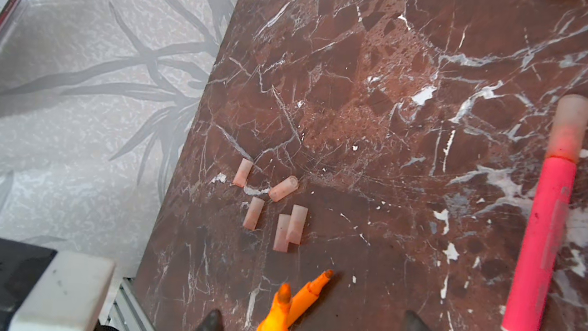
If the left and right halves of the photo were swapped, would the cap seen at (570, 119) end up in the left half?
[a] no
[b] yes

[b] yes

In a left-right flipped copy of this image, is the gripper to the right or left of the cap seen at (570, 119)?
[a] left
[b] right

[b] right

